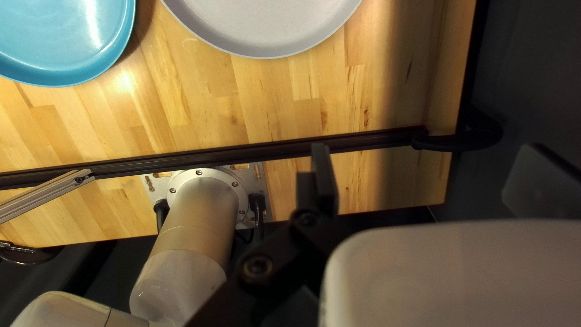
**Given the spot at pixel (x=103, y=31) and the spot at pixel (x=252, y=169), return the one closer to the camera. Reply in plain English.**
The spot at pixel (x=103, y=31) is nearer the lens.

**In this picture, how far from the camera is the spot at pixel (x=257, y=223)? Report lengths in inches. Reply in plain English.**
20.4 in, roughly.

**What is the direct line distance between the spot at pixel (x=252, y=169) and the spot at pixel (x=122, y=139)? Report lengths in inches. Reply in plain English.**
The distance is about 7.5 in.

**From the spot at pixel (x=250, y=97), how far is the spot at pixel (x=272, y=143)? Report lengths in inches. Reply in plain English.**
I get 3.0 in.

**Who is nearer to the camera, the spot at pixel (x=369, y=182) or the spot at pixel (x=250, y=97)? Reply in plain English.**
The spot at pixel (x=250, y=97) is the nearer one.

